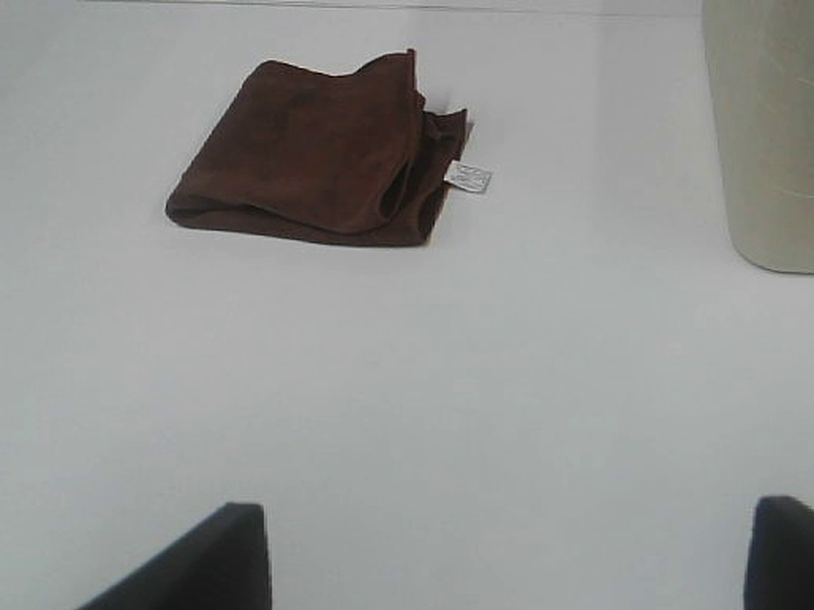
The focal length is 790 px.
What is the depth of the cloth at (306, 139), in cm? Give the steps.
Physical span: about 17.5 cm
Edge pixels: (215, 128), (455, 158)
Apparent span = sqrt((455 - 215)^2 + (158 - 128)^2) = 242 px
Depth = focal length * physical span / apparent span = 790 * 17.5 / 242 = 57.1 cm
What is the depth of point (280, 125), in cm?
57.5
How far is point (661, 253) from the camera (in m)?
0.49
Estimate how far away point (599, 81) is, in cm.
61.6
